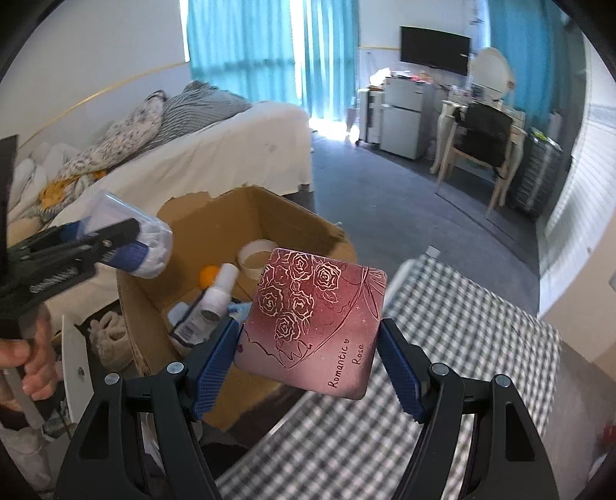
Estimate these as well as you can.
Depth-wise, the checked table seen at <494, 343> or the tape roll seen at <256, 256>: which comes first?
The checked table
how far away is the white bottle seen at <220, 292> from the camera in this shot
13.5 inches
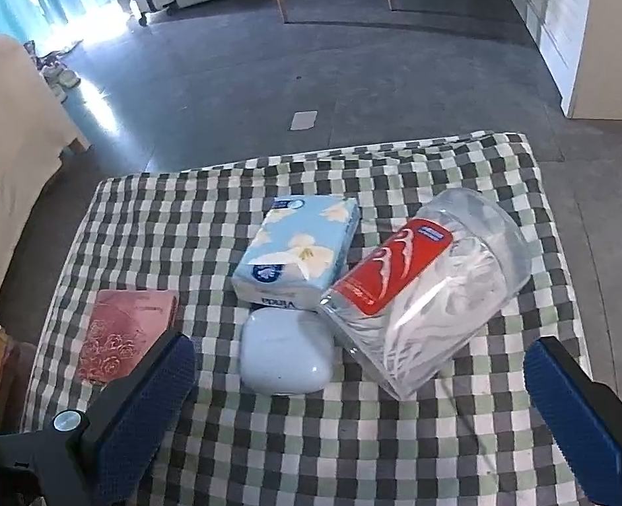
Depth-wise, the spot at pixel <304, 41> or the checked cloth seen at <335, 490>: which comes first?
The checked cloth seen at <335, 490>
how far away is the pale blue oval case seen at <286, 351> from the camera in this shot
7.8 inches
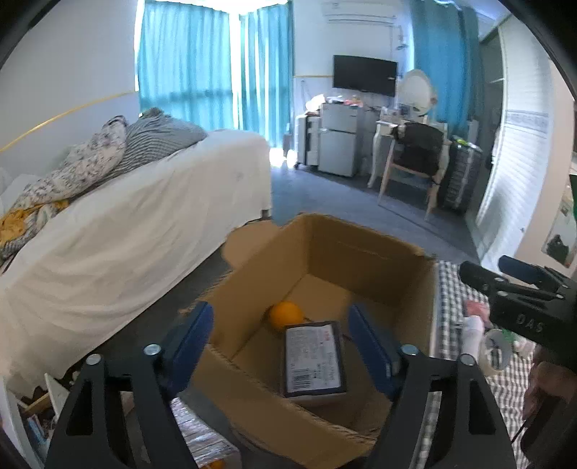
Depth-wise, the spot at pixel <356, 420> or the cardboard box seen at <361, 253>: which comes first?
The spot at pixel <356, 420>
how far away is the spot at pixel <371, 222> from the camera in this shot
61.2 inches
